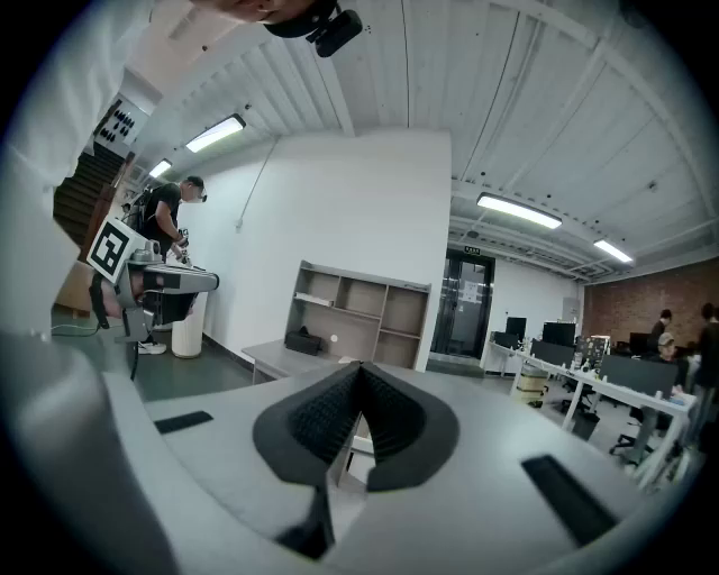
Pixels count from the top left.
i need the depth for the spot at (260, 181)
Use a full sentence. The depth of the spot at (260, 181) is 154.9 centimeters.
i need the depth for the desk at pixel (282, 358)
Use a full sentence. The depth of the desk at pixel (282, 358) is 84.9 centimeters.
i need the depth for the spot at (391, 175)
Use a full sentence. The depth of the spot at (391, 175) is 126.4 centimeters.
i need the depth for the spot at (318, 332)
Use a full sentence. The depth of the spot at (318, 332) is 118.4 centimeters.
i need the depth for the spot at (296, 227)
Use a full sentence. The depth of the spot at (296, 227) is 135.3 centimeters.
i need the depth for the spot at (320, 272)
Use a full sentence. The depth of the spot at (320, 272) is 114.4 centimeters.
